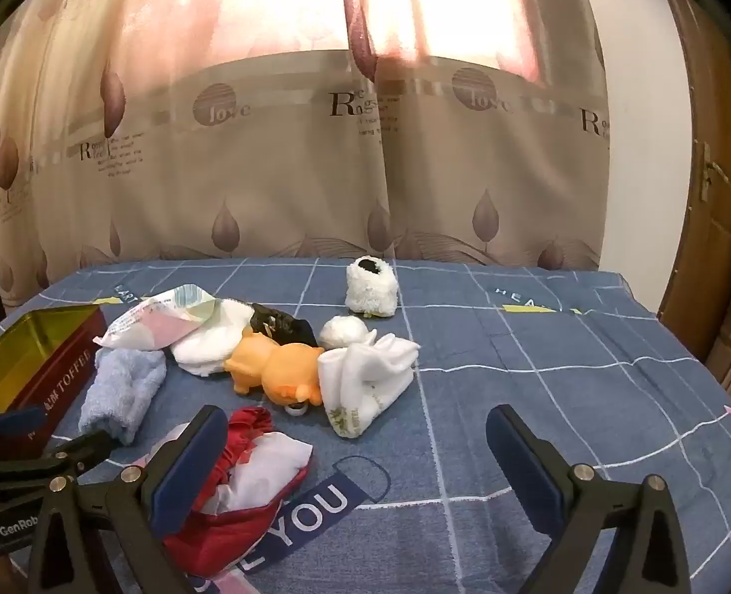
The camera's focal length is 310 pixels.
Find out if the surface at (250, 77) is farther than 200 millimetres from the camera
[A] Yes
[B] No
A
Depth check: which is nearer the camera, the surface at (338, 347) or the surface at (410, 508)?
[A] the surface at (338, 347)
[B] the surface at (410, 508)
B
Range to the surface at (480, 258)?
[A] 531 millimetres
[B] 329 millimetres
A
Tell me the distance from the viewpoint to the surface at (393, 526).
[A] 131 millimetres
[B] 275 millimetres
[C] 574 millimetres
A
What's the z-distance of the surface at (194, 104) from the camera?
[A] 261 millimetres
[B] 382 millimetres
B
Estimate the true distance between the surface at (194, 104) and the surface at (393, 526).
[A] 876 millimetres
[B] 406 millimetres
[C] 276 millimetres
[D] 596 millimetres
D
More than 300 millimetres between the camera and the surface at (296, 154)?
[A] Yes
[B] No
A
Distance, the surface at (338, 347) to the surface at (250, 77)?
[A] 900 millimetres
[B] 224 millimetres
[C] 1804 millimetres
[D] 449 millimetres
D
